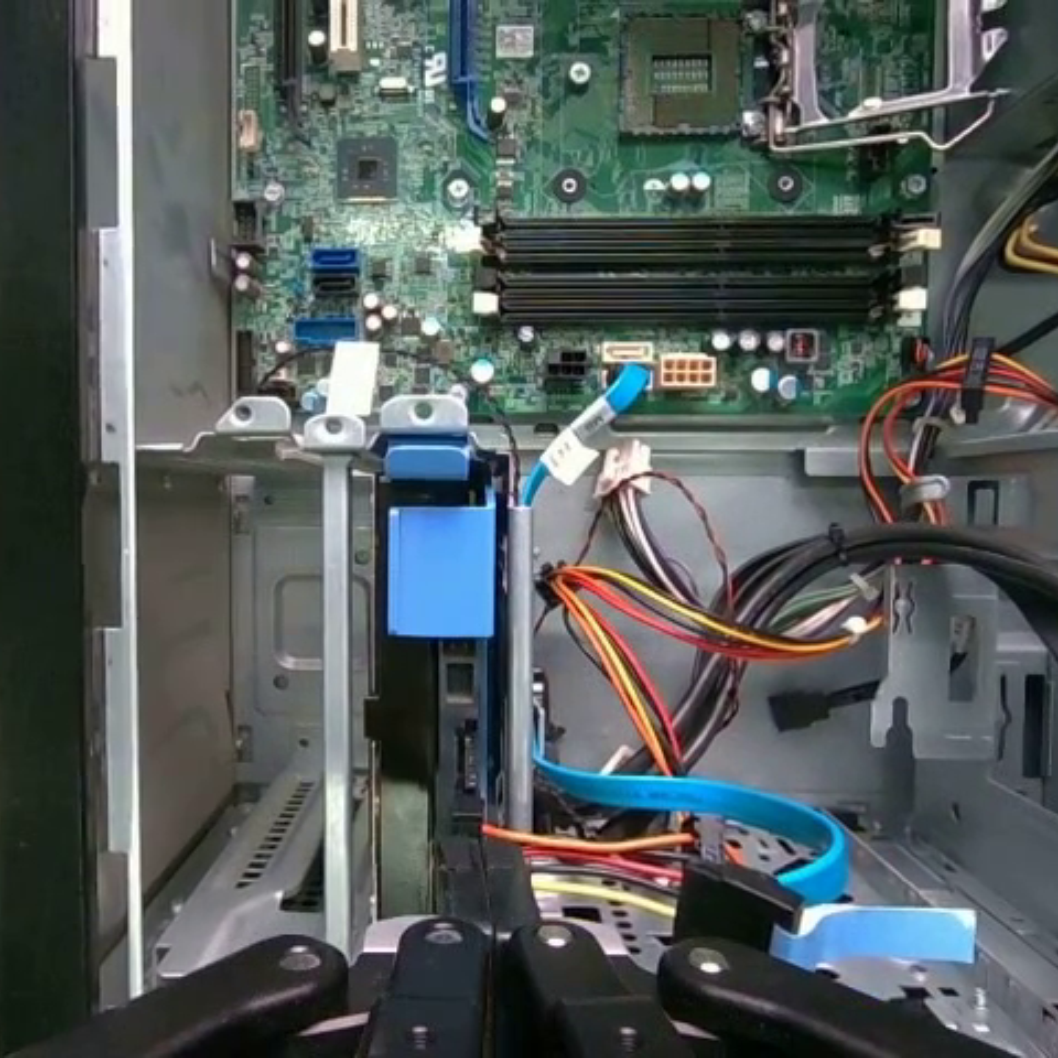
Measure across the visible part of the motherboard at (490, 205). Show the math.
True span ≈ 24.6 cm
Endpoints: (235, 204), (931, 209)
Span in the image = sqrt((931 - 235)^2 + (209 - 204)^2) = 696 px
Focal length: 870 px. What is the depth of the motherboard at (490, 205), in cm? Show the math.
Distance = focal length * true span / span in the image = 870 * 24.6 / 696 = 30.8 cm
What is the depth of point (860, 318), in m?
0.301
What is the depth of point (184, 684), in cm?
27.4
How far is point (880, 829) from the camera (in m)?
0.320
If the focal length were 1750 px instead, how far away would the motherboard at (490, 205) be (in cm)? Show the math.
Distance = focal length * true span / span in the image = 1750 * 24.6 / 696 = 61.9 cm
